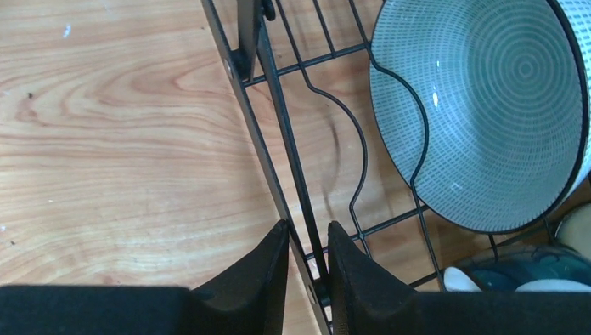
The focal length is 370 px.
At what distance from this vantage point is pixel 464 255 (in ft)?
0.708

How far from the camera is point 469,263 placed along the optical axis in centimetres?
19.1

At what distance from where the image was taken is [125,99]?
19.3cm

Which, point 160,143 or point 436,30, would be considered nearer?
point 436,30

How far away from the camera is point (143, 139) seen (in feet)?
0.636

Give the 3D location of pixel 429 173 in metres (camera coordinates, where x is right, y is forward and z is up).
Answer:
(0.070, 0.188, -0.003)

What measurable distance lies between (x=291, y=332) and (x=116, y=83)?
163 mm

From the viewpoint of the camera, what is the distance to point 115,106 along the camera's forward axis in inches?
7.57

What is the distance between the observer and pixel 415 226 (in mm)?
213

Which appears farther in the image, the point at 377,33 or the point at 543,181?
the point at 377,33

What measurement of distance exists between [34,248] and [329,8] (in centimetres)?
19.9

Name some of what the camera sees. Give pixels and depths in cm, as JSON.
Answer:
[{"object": "pale dotted bowl", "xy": [486, 84], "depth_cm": 17.0}]

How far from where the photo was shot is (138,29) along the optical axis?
0.194m

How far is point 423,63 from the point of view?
182 millimetres

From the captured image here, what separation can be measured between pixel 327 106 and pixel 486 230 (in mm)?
103

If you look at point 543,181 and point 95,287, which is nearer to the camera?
point 95,287

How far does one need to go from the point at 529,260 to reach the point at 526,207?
41 mm

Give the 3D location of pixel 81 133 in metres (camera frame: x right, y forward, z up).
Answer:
(-0.109, 0.190, 0.017)
